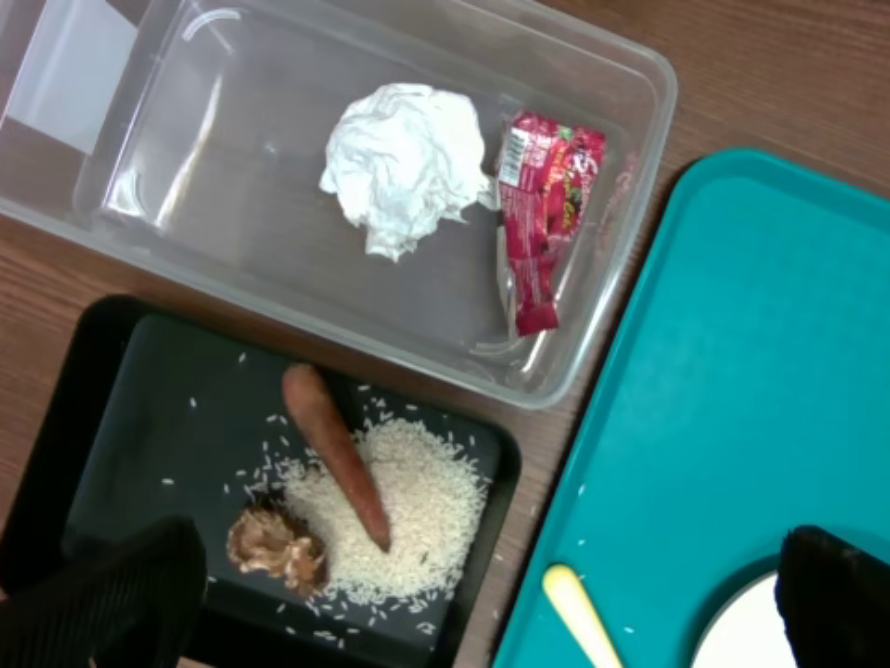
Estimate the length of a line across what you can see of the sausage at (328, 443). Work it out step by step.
Real size: about 12.4 cm
Endpoints: (291, 367), (382, 550)
Size in the image = sqrt((382 - 291)^2 + (550 - 367)^2) = 204 px
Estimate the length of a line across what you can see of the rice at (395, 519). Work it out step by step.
Real size: about 11.2 cm
Endpoints: (358, 434), (428, 596)
Size in the image = sqrt((428 - 358)^2 + (596 - 434)^2) = 176 px
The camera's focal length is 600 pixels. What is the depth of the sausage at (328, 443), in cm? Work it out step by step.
Depth = focal length * real size / size in the image = 600 * 12.4 / 204 = 36.5 cm
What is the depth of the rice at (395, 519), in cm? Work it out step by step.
Depth = focal length * real size / size in the image = 600 * 11.2 / 176 = 38.2 cm
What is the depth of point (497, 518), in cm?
38.4
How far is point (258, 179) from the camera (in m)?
0.39
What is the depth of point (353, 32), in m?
0.38
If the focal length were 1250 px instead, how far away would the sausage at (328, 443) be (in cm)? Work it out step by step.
Depth = focal length * real size / size in the image = 1250 * 12.4 / 204 = 76.0 cm
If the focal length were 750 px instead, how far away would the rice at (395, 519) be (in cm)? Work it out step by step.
Depth = focal length * real size / size in the image = 750 * 11.2 / 176 = 47.7 cm
